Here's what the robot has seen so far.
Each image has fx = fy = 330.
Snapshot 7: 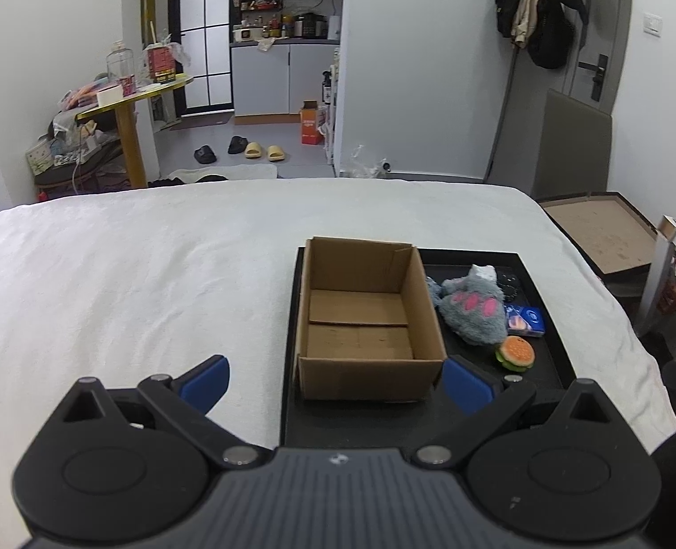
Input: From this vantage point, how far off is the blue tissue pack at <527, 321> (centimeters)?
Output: around 46.5cm
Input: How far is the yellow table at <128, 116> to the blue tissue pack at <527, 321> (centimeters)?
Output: around 138.2cm
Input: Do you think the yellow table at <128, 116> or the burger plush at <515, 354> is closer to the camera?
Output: the burger plush
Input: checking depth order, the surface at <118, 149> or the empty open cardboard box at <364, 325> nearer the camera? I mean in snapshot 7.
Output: the empty open cardboard box at <364, 325>
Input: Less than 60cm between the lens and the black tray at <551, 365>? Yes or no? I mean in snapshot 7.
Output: yes
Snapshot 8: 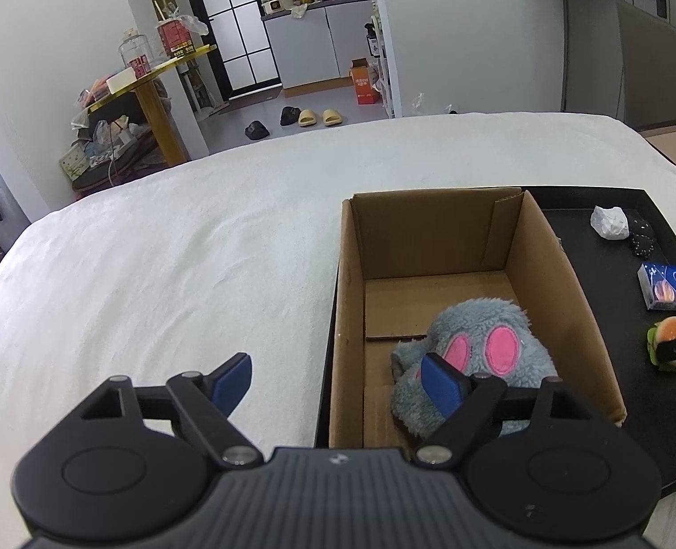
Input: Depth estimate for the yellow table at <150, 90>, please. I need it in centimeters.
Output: around 88.7cm
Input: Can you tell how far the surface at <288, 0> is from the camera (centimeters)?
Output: around 192.5cm
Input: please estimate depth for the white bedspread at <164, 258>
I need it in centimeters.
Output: around 45.8cm
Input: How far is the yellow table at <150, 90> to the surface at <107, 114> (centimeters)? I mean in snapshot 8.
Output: around 55.2cm
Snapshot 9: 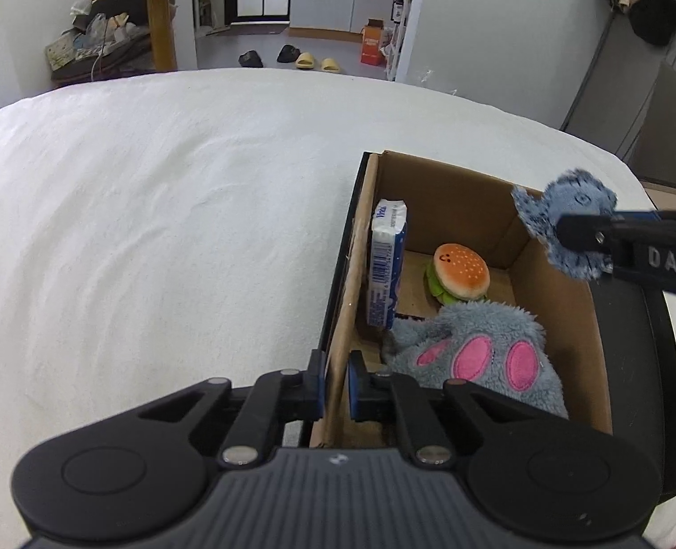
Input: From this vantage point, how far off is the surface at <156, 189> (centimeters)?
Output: around 34.2cm
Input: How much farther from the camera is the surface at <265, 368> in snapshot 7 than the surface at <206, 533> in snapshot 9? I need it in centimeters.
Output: 38.4cm
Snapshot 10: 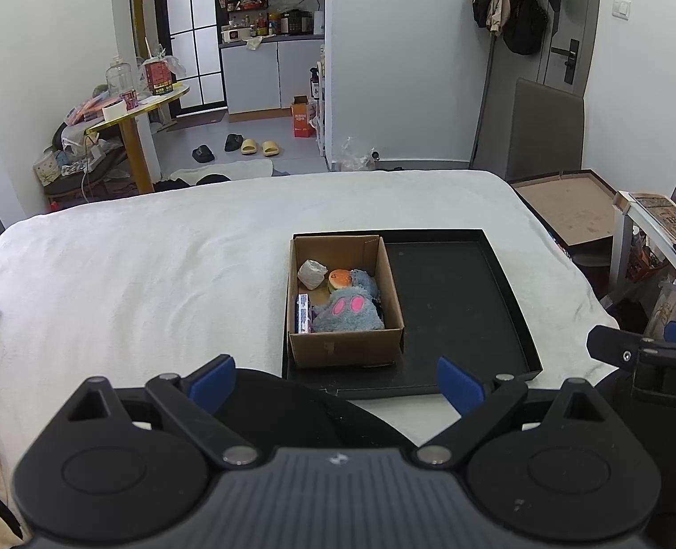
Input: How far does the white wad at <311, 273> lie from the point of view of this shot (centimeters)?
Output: around 58.0cm
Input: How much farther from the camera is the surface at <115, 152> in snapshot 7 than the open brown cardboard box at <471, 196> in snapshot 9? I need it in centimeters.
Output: 96.2cm
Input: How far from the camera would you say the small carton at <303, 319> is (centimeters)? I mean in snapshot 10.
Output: around 48.8cm
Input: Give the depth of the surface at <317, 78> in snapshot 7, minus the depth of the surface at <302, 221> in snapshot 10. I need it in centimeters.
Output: 163.4cm
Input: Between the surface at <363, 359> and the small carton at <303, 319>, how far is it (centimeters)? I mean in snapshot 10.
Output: around 10.7cm
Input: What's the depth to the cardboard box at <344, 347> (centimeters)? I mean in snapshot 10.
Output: around 44.2cm
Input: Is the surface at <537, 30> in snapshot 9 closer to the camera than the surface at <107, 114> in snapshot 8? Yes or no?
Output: yes
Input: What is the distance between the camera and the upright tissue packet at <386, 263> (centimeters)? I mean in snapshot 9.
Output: around 19.7cm
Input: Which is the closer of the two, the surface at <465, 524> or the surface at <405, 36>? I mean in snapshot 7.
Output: the surface at <465, 524>
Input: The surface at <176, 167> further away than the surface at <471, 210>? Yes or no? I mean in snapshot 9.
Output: yes
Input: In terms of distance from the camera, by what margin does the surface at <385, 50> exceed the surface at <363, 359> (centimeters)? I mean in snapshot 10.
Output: around 100.8cm
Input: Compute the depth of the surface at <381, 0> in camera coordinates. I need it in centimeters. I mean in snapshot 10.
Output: around 127.5cm
